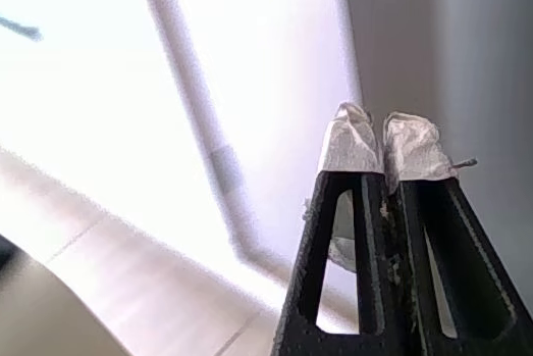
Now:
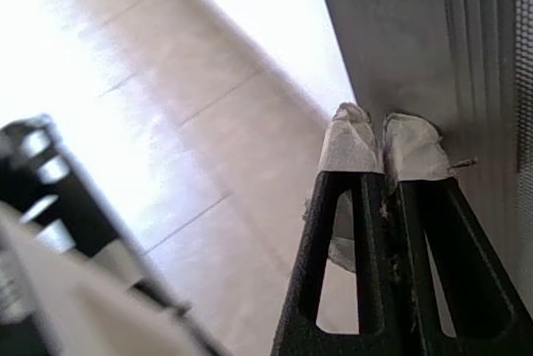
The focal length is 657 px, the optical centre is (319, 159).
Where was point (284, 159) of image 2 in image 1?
[153, 289]
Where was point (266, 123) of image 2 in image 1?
[129, 258]
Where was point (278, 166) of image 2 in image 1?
[147, 297]
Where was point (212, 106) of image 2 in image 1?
[69, 250]
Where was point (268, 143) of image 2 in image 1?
[134, 276]
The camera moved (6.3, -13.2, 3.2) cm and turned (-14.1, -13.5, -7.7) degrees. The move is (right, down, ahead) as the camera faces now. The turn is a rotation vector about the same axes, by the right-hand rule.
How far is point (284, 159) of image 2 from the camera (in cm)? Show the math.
In image 1: (153, 289)
Lens distortion: small
Corrected for the turn = (153, 289) rotated by (14.1, 13.5, 7.7) degrees = (308, 112)
Shift in y = 112 − 159 = -47 px
Pixels from centre = 112 − 159 = -47 px
Depth = (focal length × move down − pixels from centre × move ahead) / shift = (657 × (-13.2) − (-47) × 3.2) / (-47) = (-8672.4 − (-150.4)) / (-47) = -8522 / (-47) = 181.3 cm
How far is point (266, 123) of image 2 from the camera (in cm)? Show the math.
In image 1: (129, 258)
Lens distortion: small
Corrected for the turn = (129, 258) rotated by (14.1, 13.5, 7.7) degrees = (289, 79)
Shift in y = 79 − 123 = -44 px
Pixels from centre = 79 − 159 = -80 px
Depth = (focal length × move down − pixels from centre × move ahead) / shift = (657 × (-13.2) − (-80) × 3.2) / (-44) = (-8672.4 − (-256)) / (-44) = -8416.4 / (-44) = 191.3 cm
